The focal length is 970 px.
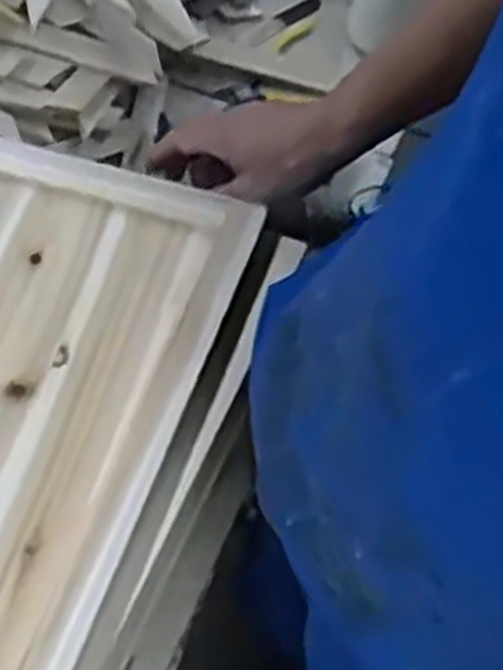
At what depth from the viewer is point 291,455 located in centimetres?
49.7

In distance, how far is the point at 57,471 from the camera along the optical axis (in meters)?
0.620

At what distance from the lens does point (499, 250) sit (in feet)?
1.110

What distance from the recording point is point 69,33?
825 millimetres

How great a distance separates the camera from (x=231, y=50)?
918 millimetres

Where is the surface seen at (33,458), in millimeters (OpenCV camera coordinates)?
(-144, 82, 623)

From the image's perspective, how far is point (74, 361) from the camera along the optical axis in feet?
2.146

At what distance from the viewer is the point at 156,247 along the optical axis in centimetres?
69.1

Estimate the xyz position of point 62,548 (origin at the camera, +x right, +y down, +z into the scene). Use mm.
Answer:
(-120, 136, 599)

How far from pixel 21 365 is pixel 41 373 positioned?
14mm

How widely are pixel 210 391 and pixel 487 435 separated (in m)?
0.335

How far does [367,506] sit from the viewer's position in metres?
0.429

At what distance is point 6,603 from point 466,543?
319mm

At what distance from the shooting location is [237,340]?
680 millimetres

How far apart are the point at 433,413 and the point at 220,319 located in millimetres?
318

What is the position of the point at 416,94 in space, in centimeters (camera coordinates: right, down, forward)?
(10.4, -15.4, 65.8)

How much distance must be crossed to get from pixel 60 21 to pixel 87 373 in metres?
0.334
